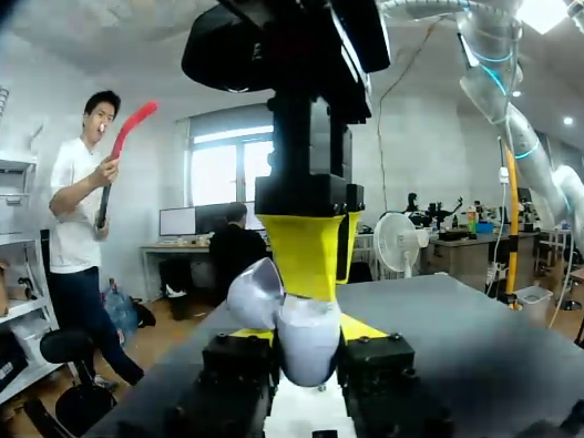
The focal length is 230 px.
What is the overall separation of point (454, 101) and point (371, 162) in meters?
1.70

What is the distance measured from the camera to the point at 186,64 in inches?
3.95

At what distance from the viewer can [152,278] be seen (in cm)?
251.4

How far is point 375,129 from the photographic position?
2735mm

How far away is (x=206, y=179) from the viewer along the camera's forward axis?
3165 mm

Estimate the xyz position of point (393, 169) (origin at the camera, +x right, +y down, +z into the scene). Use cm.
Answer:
(126.4, -63.4, 267.3)

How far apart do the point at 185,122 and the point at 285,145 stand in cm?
372.5

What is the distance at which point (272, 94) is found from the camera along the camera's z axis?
8.963 ft

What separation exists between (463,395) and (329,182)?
0.30 m

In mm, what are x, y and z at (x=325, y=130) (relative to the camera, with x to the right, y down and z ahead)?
(11, -31, 77)

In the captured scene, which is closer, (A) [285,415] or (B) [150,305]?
(A) [285,415]

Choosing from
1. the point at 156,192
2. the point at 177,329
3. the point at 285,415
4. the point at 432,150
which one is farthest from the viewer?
the point at 156,192

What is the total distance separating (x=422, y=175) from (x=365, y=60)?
2997 mm

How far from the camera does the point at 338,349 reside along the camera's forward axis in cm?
8.7

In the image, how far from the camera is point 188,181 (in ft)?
10.23

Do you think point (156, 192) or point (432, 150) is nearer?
point (432, 150)

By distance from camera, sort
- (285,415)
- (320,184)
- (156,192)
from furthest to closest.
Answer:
(156,192) > (285,415) > (320,184)

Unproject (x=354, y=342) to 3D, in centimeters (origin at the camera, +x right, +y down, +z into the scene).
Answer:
(2.3, 4.8, 7.9)

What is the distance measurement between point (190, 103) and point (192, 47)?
10.795 feet

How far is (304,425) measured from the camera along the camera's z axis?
0.549 feet

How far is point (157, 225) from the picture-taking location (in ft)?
9.14

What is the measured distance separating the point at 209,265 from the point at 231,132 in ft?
6.13

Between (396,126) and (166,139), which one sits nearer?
(396,126)
